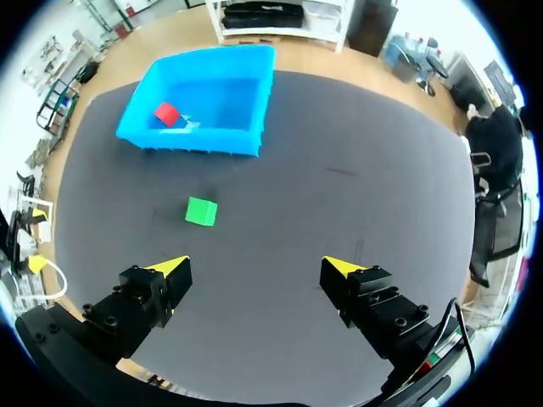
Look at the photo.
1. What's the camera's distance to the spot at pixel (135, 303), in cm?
4.6 cm
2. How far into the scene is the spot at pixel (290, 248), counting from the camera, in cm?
22.3 cm
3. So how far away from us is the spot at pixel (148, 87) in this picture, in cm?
22.6 cm
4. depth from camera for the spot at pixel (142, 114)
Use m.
0.235 m
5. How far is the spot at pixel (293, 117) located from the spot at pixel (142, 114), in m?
0.256 m
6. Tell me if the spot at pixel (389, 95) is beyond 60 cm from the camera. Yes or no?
yes
